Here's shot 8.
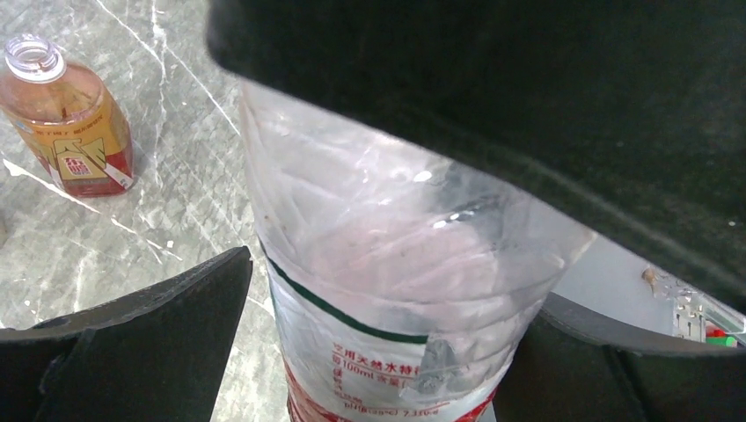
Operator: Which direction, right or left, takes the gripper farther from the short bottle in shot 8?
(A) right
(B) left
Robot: (A)
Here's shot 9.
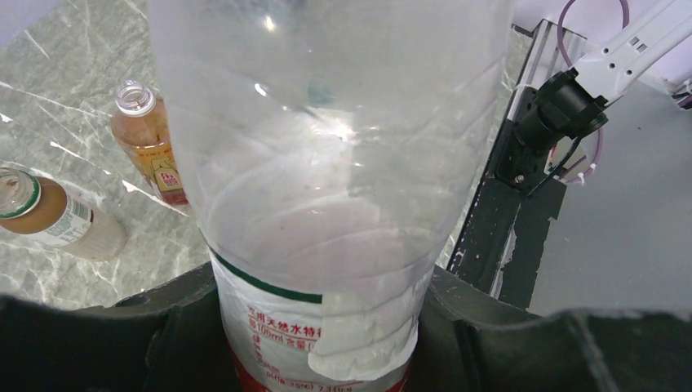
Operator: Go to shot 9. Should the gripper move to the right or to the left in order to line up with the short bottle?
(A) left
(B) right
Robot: (A)
